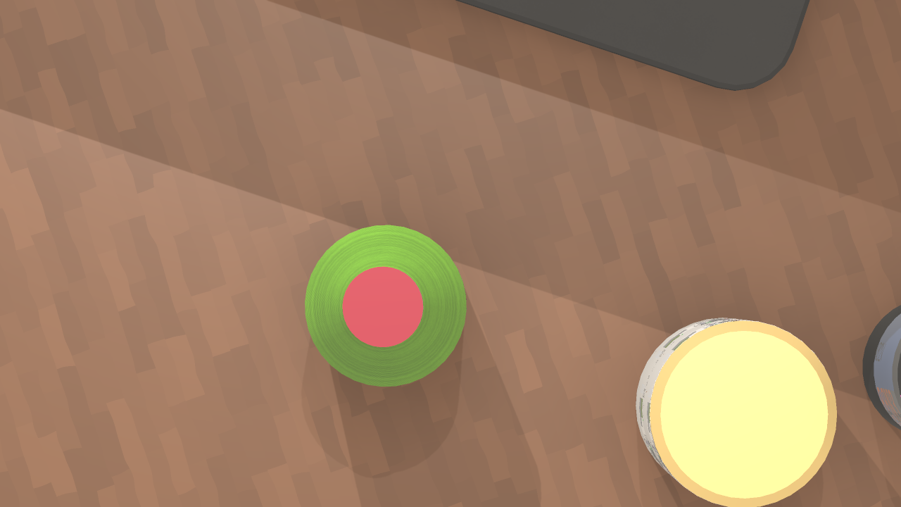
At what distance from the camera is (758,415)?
1.345 m

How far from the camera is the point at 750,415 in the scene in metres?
1.345

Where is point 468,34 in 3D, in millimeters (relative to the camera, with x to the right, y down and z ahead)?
(8, -93, 1457)

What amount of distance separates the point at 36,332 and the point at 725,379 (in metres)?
0.306

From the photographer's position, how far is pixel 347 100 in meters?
1.457

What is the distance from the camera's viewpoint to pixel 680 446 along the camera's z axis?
4.414 ft

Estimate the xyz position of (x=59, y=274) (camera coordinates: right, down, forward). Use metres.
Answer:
(-0.167, 0.009, 1.456)

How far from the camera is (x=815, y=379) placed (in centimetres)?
134.5

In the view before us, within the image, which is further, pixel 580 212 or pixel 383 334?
pixel 580 212

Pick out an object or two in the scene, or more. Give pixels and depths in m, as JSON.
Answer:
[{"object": "can", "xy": [737, 411], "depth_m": 1.345}]

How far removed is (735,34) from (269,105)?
0.200 metres

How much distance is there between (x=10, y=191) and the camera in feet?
4.778

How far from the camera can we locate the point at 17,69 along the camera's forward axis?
1.457 metres

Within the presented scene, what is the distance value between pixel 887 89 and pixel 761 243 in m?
0.085

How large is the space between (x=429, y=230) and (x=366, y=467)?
104mm

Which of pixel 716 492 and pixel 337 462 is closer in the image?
pixel 716 492

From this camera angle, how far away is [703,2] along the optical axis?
1447 millimetres

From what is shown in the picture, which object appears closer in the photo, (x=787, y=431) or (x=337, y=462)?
(x=787, y=431)
